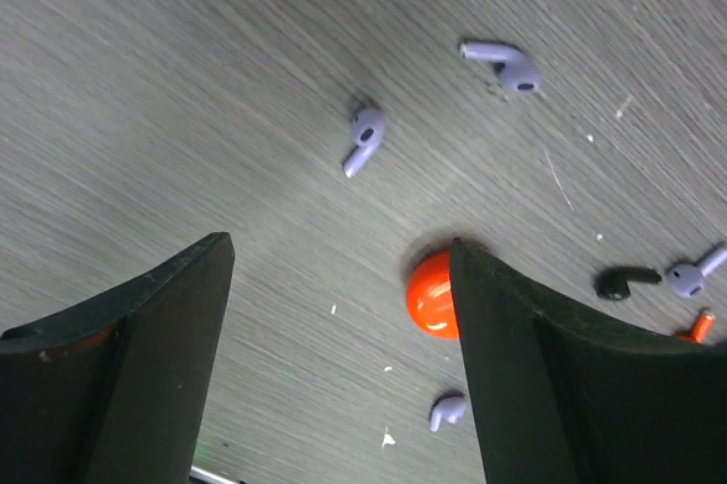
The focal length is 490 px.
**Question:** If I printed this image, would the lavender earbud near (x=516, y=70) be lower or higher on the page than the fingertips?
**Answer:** Higher.

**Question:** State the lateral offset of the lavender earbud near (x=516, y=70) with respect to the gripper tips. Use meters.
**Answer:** 0.067 m right.

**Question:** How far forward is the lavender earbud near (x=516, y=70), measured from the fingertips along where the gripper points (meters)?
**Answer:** Roughly 0.069 m.

